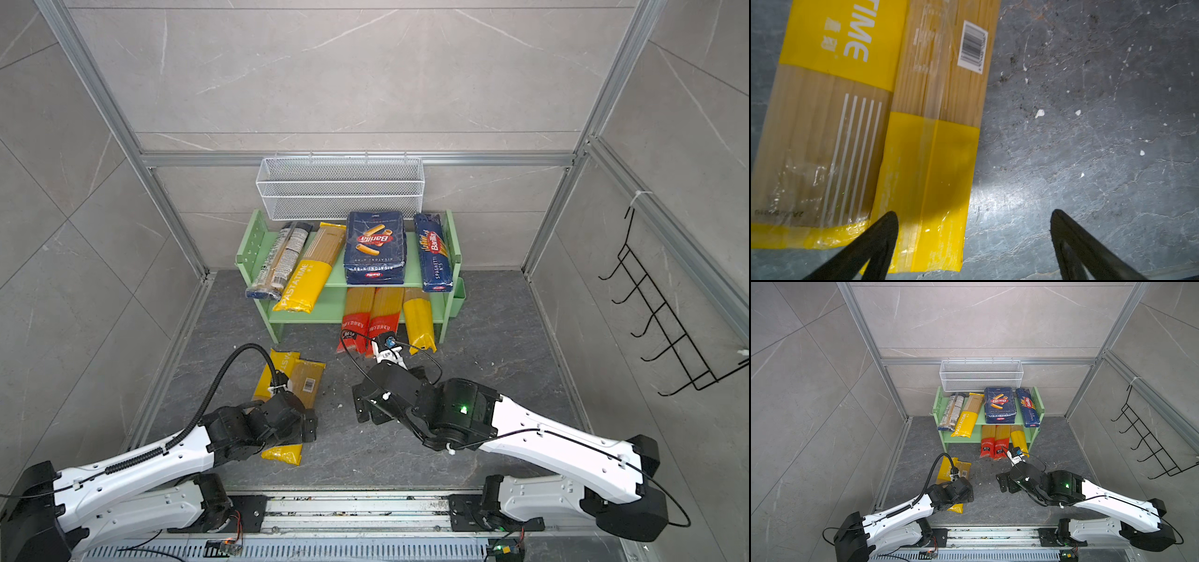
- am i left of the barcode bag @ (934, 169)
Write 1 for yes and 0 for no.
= 0
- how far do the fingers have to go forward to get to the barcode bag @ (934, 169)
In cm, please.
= 4.3
